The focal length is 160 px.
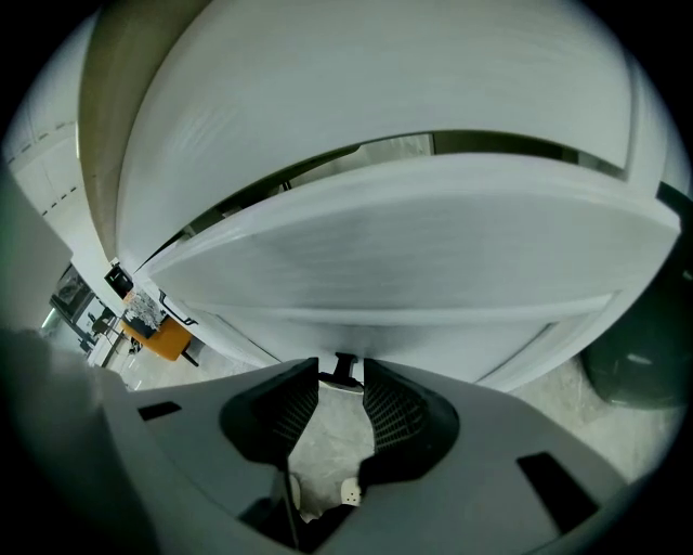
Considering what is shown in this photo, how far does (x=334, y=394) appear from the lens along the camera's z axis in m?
0.55

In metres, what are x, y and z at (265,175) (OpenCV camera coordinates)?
(-0.036, -0.049, 0.064)

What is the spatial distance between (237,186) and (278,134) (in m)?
0.04

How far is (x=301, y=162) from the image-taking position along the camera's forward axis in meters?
0.06

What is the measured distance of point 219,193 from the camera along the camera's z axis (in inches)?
2.65

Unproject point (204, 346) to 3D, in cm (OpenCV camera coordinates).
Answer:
(-97.9, 45.6, 88.7)

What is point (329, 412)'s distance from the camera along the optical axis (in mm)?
503

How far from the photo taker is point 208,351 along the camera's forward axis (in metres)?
0.85

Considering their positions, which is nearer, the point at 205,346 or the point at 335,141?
the point at 335,141

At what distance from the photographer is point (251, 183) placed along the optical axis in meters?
0.07

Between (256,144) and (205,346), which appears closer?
(256,144)

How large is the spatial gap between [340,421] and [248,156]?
689mm

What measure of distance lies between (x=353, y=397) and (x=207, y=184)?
2.201 feet

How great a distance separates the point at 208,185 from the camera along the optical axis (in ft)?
0.20

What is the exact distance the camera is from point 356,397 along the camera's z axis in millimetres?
523
